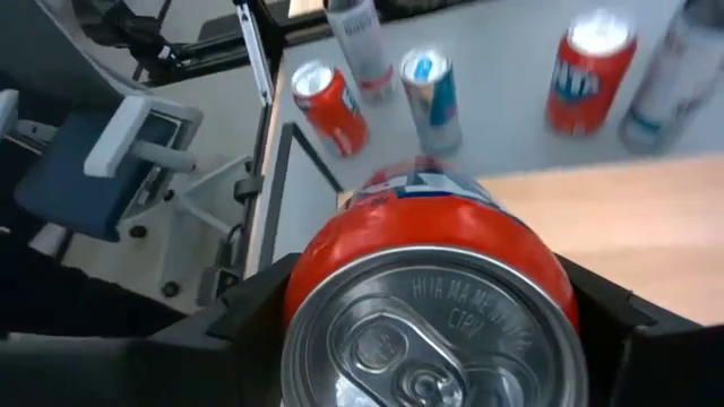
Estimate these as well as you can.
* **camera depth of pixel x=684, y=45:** 28.8 cm
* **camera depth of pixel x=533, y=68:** 47.8 cm
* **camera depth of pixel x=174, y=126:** 118.7 cm
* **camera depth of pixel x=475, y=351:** 6.0 cm
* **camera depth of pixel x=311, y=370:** 7.0 cm
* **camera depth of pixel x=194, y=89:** 206.5 cm
